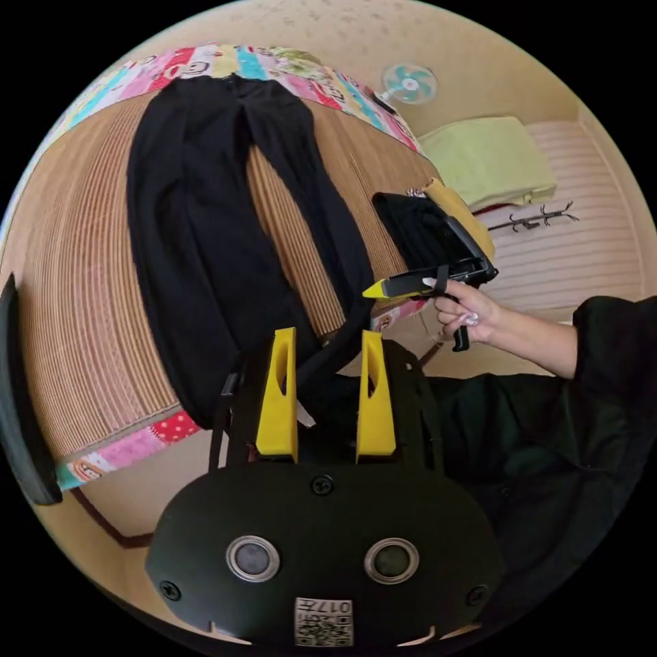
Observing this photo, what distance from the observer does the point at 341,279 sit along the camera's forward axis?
0.303 meters

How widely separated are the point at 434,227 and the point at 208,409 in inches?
20.11

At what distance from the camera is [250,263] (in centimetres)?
22.0

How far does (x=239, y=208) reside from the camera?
206 mm

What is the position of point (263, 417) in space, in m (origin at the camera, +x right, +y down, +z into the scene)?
(-0.027, 0.033, 0.070)

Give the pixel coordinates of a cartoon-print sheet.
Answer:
(130,449)

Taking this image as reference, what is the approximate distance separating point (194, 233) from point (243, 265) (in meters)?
0.079

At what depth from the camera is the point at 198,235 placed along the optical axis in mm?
185

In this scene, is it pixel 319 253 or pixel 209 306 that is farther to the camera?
pixel 319 253

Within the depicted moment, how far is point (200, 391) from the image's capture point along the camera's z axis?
190mm

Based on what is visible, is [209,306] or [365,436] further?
[209,306]

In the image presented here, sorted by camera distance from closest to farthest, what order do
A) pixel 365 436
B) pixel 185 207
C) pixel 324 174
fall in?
pixel 365 436 < pixel 185 207 < pixel 324 174

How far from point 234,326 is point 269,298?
5.6cm

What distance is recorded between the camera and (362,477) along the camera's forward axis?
0.047m

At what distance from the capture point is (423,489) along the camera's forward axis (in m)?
0.042

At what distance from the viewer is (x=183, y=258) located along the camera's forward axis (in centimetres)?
17.9

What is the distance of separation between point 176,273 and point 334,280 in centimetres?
22.0

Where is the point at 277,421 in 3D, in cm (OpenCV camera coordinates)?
(-2.1, 3.4, 6.9)
